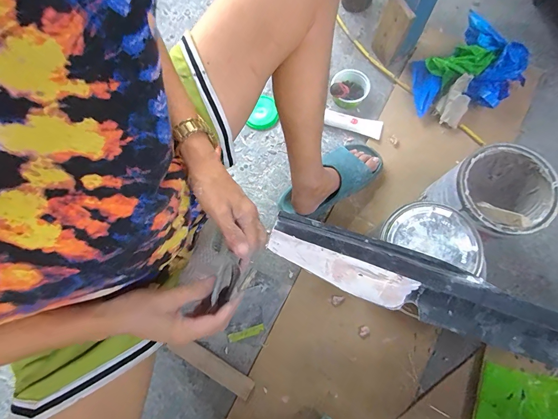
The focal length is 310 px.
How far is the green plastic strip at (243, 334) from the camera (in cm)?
67.2
